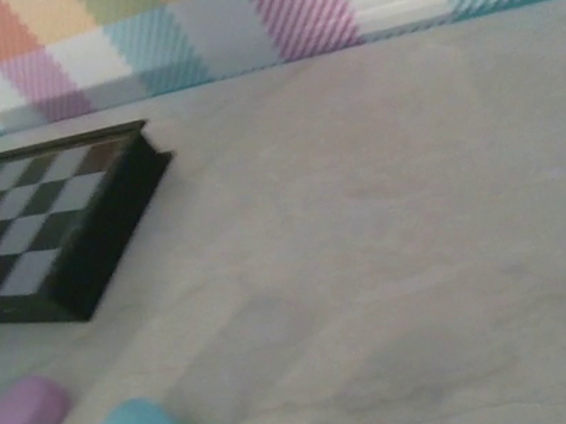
(1) Work out how far point (188,416) is from point (551,133).
A) 627 millimeters
B) 420 millimeters
C) 282 millimeters
Solution: C
(2) camera to point (227,198) distance pls
A) 445 millimeters
B) 860 millimeters
C) 231 millimeters
Solution: A
(3) Where along the depth axis is point (477,35), counting from the camera?
A) 438 millimeters
B) 884 millimeters
C) 1787 millimeters
D) 217 millimeters
Solution: A
(4) Estimate the distance that separates point (435,31) and point (227,198).
A) 723 millimeters
B) 403 millimeters
C) 224 millimeters
Solution: C
